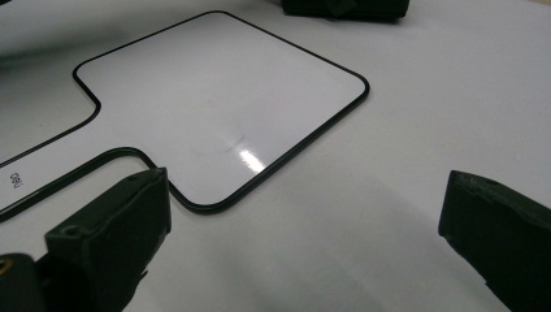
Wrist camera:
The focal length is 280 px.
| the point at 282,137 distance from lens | 18.2 centimetres. |
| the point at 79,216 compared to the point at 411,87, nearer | The point at 79,216. |
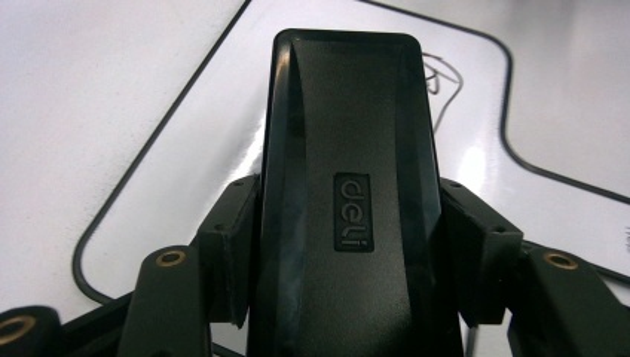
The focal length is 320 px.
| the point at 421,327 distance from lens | 7.0 centimetres. |
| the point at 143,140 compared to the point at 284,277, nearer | The point at 284,277. |
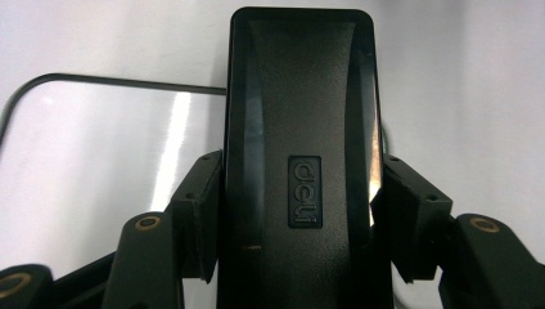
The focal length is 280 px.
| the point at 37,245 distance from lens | 11.0 centimetres. |
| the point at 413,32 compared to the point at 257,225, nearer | The point at 257,225. |
